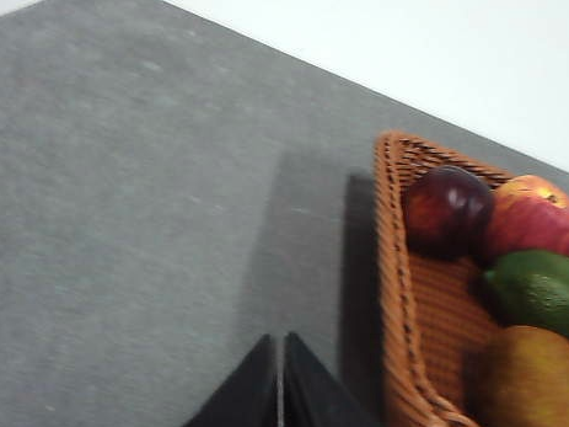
Query: As seen in the photo, which lies farther from the camera: the spot at (86, 224) or the spot at (385, 62)?
Result: The spot at (385, 62)
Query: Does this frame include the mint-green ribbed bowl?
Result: Nope
Query: Is the red fruit located at (532, 219) less than 20 inches from the camera?
Result: Yep
Query: How far off is the green fruit located at (553, 293) from the spot at (386, 284)? A rough figure will do.
Result: 5 inches
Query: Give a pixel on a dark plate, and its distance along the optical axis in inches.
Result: No dark plate visible
Query: Point to the dark purple fruit.
Result: (446, 212)
Query: what's the real distance the spot at (118, 358) to the spot at (427, 335)
A rough figure will do.
Result: 7 inches
